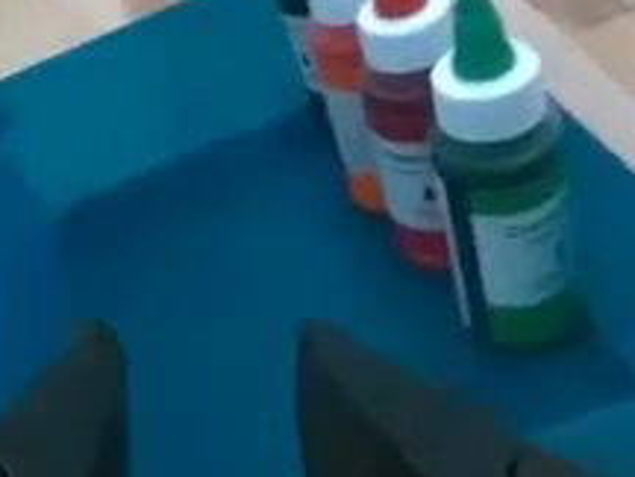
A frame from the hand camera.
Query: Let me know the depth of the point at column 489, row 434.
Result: 8.2cm from the camera.
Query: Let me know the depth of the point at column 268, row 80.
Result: 42.8cm from the camera.
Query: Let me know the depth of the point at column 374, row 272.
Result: 35.7cm from the camera.
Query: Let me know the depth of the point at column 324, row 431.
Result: 9.6cm from the camera.
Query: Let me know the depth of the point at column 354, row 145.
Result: 35.2cm from the camera.
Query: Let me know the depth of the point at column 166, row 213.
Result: 40.9cm from the camera.
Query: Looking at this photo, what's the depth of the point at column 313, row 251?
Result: About 37.2cm from the camera.
